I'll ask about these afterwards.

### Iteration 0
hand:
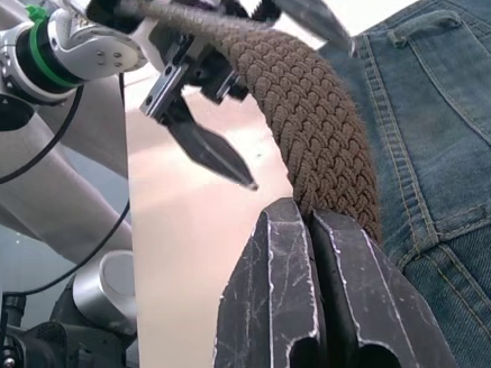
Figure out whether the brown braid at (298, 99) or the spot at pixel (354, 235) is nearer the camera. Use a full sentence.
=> Between the brown braid at (298, 99) and the spot at pixel (354, 235), the nearer to the camera turns out to be the spot at pixel (354, 235).
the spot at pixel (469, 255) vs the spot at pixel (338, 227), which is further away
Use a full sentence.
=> In this photo, of the spot at pixel (469, 255) and the spot at pixel (338, 227), the more distant one is the spot at pixel (469, 255).
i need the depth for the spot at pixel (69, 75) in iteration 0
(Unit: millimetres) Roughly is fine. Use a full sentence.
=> The estimated depth of the spot at pixel (69, 75) in iteration 0 from the camera is 345 millimetres.
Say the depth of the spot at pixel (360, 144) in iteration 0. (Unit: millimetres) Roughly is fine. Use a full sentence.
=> Measured from the camera, the spot at pixel (360, 144) in iteration 0 is 104 millimetres away.

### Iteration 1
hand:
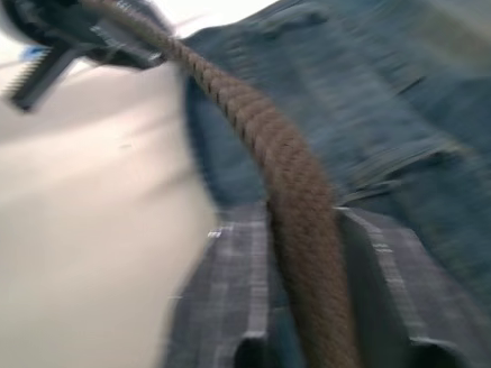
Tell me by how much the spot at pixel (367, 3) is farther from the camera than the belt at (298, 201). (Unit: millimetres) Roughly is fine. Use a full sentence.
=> Relative to the belt at (298, 201), the spot at pixel (367, 3) is further back by 247 millimetres.

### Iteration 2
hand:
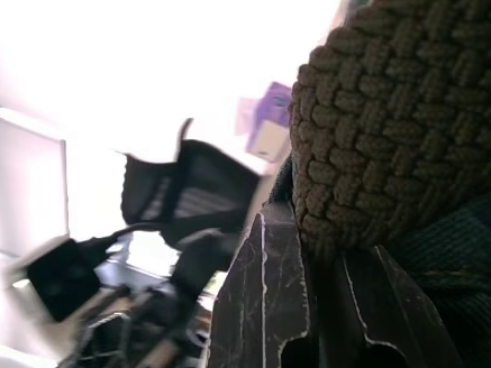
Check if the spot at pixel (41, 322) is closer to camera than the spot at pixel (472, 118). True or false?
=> False.
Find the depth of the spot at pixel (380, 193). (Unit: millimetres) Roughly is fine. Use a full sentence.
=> The camera's distance to the spot at pixel (380, 193) comes out to 68 millimetres.
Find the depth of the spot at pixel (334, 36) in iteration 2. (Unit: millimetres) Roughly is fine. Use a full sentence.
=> The distance between the lens and the spot at pixel (334, 36) in iteration 2 is 69 millimetres.

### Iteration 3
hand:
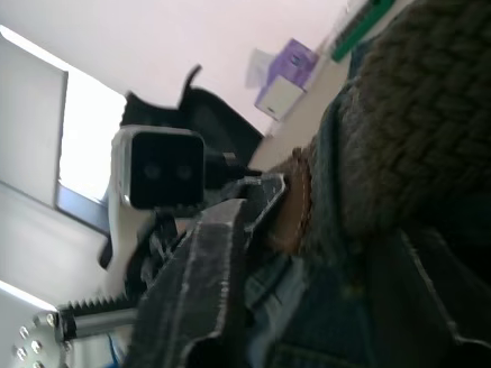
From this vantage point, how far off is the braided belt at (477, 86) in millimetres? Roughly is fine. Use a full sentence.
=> The braided belt at (477, 86) appears at a camera distance of 63 millimetres.
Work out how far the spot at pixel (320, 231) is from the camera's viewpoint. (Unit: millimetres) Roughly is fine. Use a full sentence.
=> The spot at pixel (320, 231) is at a depth of 82 millimetres.

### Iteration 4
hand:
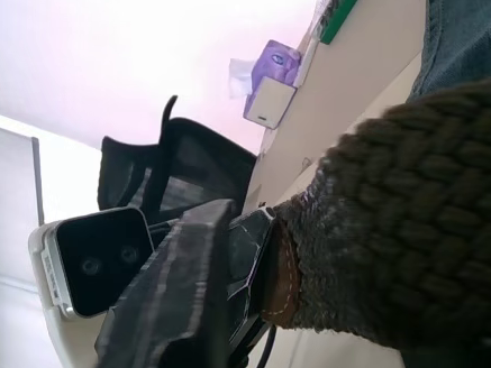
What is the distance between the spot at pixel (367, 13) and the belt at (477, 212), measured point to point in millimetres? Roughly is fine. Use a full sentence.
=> The Euclidean distance from the spot at pixel (367, 13) to the belt at (477, 212) measures 436 millimetres.
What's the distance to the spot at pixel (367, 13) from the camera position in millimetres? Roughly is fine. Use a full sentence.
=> The distance between the lens and the spot at pixel (367, 13) is 444 millimetres.

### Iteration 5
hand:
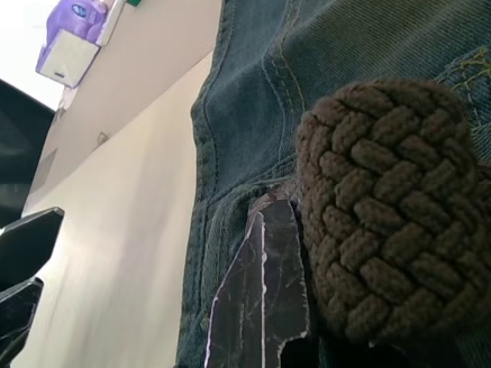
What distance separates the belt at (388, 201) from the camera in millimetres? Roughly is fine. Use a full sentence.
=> The belt at (388, 201) has a depth from the camera of 60 millimetres.
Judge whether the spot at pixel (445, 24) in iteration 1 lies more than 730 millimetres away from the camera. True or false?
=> False.
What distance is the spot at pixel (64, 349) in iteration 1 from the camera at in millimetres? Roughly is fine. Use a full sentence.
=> The camera's distance to the spot at pixel (64, 349) in iteration 1 comes out to 236 millimetres.
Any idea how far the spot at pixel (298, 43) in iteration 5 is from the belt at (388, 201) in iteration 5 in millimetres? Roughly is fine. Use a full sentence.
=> The distance separating the spot at pixel (298, 43) in iteration 5 and the belt at (388, 201) in iteration 5 is roughly 142 millimetres.
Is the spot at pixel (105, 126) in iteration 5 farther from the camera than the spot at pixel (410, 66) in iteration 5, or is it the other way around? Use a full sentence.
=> Between the spot at pixel (105, 126) in iteration 5 and the spot at pixel (410, 66) in iteration 5, the greater distance from the camera belongs to the spot at pixel (105, 126) in iteration 5.
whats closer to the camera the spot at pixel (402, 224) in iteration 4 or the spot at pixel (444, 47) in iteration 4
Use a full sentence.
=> Comparing how far the spot at pixel (402, 224) in iteration 4 and the spot at pixel (444, 47) in iteration 4 are from the camera, the nearer is the spot at pixel (402, 224) in iteration 4.
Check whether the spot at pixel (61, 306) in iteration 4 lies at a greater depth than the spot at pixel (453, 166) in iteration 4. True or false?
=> True.
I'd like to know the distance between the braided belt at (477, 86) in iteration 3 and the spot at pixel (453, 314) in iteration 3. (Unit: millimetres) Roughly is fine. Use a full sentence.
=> Between the braided belt at (477, 86) in iteration 3 and the spot at pixel (453, 314) in iteration 3, the distance is 33 millimetres.
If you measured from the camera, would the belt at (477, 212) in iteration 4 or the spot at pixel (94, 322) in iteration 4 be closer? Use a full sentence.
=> Comparing the belt at (477, 212) in iteration 4 with the spot at pixel (94, 322) in iteration 4, the nearer to the camera is the belt at (477, 212) in iteration 4.
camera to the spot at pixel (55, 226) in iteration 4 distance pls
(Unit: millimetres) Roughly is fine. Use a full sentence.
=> Along the camera's viewing axis, the spot at pixel (55, 226) in iteration 4 is 194 millimetres out.
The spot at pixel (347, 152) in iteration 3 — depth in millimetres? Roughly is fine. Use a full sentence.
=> Seen from the camera, the spot at pixel (347, 152) in iteration 3 lies at a depth of 78 millimetres.
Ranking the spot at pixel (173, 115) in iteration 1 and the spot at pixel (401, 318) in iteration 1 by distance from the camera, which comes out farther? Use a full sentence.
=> Ranking the spot at pixel (173, 115) in iteration 1 and the spot at pixel (401, 318) in iteration 1 by depth, the farther comes out as the spot at pixel (173, 115) in iteration 1.
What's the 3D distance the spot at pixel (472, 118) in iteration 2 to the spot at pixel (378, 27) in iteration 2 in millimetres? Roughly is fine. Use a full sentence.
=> The spot at pixel (378, 27) in iteration 2 lies at a distance from the spot at pixel (472, 118) in iteration 2 of about 19 millimetres.
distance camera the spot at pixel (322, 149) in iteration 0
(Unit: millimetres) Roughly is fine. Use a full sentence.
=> Looking through the camera, the spot at pixel (322, 149) in iteration 0 is about 101 millimetres away.
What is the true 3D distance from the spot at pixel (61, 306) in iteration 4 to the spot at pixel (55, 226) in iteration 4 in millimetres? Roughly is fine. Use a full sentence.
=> The vector from the spot at pixel (61, 306) in iteration 4 to the spot at pixel (55, 226) in iteration 4 has a length of 34 millimetres.
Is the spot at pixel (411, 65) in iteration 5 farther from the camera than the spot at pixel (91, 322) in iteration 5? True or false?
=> False.
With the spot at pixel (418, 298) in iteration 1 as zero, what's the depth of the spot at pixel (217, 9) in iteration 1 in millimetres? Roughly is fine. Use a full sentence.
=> How much farther the spot at pixel (217, 9) in iteration 1 is than the spot at pixel (418, 298) in iteration 1 from the camera: 329 millimetres.
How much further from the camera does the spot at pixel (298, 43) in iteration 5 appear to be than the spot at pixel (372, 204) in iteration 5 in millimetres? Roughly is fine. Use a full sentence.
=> Subtracting the depth of the spot at pixel (372, 204) in iteration 5 from that of the spot at pixel (298, 43) in iteration 5 gives 127 millimetres.
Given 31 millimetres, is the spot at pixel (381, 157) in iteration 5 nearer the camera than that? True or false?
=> False.
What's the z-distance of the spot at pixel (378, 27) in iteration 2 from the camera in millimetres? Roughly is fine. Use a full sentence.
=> The camera's distance to the spot at pixel (378, 27) in iteration 2 comes out to 63 millimetres.
